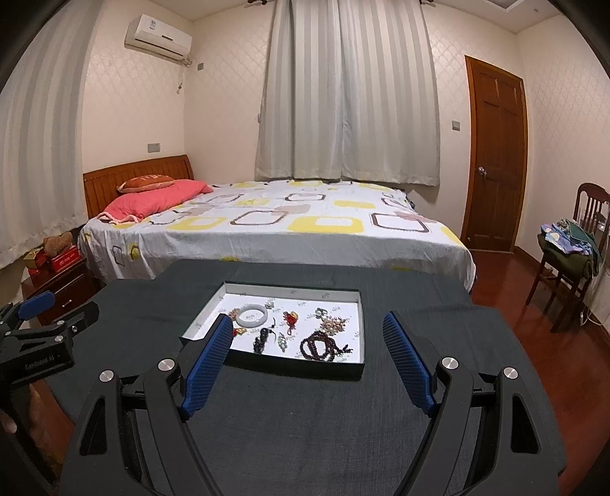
depth of the small red ornament at (292, 318)
Use meters. Reply in plain English.
Answer: Close to 0.470 m.
how much further is the brown wooden door at (496, 153) than point (299, 413) from the cam
Use meters. Reply in plain English.
Answer: 1.306 m farther.
I want to know how far the small red ornament at (292, 318) is from the pink pillow at (153, 200). Use meters. Reply in plain English.
Answer: Just about 1.315 m.
The pink pillow at (153, 200) is how far from the camera in meters? Reply in plain English.
Answer: It's 1.229 m away.
